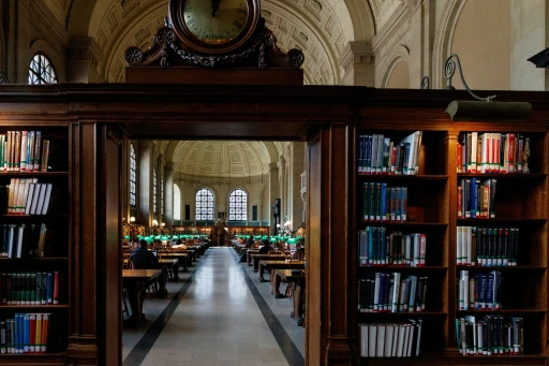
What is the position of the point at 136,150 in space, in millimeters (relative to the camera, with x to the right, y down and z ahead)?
(-9158, -2119, 29450)

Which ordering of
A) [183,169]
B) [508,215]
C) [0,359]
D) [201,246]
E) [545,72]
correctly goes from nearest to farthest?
[0,359], [508,215], [545,72], [201,246], [183,169]

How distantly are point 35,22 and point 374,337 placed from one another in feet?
43.1

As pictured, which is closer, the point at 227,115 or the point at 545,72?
the point at 227,115

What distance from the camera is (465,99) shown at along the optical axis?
4.39m

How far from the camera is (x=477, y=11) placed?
10988 mm

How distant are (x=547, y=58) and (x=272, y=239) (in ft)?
64.0

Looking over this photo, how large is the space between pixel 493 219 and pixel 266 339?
4.08 metres

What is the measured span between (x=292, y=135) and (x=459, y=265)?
2.02 m

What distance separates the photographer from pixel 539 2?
290 inches

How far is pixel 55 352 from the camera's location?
3923mm

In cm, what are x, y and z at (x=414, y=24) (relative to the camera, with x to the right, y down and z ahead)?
(378, -433, 1311)

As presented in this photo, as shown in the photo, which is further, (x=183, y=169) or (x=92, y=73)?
(x=183, y=169)

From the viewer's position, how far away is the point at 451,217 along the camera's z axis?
430cm

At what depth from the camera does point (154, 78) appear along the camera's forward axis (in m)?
4.11

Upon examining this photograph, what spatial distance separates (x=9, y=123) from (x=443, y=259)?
4.18 metres

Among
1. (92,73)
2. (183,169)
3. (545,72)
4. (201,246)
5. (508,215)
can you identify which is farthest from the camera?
(183,169)

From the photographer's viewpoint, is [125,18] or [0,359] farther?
[125,18]

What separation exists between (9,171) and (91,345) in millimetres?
1745

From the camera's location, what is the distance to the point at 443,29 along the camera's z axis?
11.8 metres

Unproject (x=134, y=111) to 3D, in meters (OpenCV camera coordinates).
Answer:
(-1.27, -0.65, 4.03)

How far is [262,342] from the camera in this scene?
271 inches

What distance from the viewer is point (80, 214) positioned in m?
3.93
